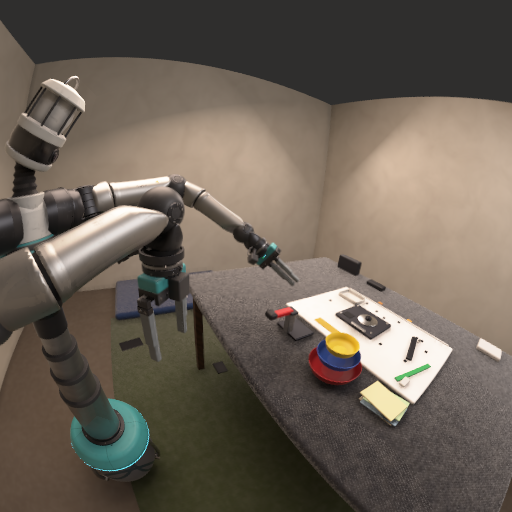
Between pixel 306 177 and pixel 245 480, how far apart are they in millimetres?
3422

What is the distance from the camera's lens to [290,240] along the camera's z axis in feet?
11.457

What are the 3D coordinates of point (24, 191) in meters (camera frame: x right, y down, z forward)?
(-0.495, -0.138, 0.318)

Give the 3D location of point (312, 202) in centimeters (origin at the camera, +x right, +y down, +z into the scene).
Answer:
(86.0, -81.4, 346.4)

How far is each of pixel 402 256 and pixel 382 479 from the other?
2630 millimetres

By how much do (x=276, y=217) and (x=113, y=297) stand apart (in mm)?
2307

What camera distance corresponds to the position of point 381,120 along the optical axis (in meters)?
2.382

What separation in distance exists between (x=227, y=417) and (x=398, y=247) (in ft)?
8.316

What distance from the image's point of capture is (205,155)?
245.6 cm

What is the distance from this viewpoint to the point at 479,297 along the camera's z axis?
1611 millimetres

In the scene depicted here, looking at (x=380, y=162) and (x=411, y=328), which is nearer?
(x=411, y=328)

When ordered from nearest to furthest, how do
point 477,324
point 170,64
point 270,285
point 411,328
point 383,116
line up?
point 411,328 < point 270,285 < point 477,324 < point 170,64 < point 383,116

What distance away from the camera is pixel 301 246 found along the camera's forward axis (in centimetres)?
364.7

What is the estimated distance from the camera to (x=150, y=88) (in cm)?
186.8

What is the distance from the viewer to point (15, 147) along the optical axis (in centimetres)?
25.3

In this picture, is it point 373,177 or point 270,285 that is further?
point 373,177

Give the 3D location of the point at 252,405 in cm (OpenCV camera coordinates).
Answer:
(-2.2, 92.5, 126.1)

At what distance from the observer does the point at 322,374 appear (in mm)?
679

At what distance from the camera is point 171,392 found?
1269 mm

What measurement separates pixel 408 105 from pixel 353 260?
2.206m

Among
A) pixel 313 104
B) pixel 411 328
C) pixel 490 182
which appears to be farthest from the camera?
pixel 313 104

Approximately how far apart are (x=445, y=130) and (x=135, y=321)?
145.26 inches

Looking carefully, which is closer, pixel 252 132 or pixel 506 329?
pixel 506 329
